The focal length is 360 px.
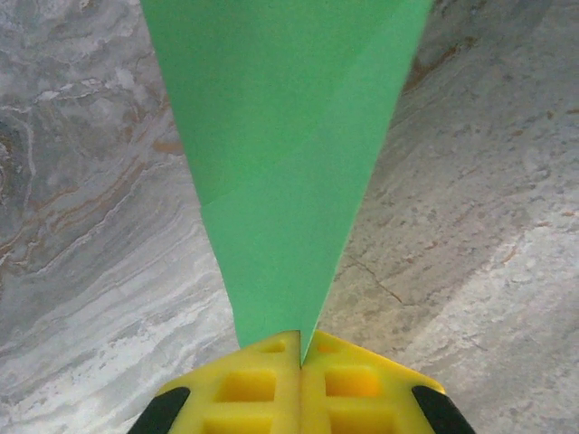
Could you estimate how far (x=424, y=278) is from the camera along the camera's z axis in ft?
0.34

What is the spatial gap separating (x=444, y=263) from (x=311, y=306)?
0.134 ft

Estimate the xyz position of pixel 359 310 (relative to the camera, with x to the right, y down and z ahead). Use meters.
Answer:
(0.020, 0.028, 0.107)

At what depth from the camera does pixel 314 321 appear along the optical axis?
0.11m

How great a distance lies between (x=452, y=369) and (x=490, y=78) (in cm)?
8.5

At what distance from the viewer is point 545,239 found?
0.323ft

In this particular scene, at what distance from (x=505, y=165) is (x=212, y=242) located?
9.2cm

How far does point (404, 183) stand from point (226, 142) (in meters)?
0.06

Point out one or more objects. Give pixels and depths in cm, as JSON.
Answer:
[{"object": "green paper", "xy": [288, 163], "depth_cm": 11.4}]

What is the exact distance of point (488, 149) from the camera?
4.00 inches

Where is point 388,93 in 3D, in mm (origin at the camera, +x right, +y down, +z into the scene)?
(29, -38, 107)

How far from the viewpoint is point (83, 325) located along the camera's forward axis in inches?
4.93

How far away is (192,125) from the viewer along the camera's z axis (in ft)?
0.39

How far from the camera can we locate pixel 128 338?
122mm

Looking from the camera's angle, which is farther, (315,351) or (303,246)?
(303,246)

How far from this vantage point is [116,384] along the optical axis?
0.12m

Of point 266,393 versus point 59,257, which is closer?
point 266,393

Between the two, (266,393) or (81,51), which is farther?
(81,51)
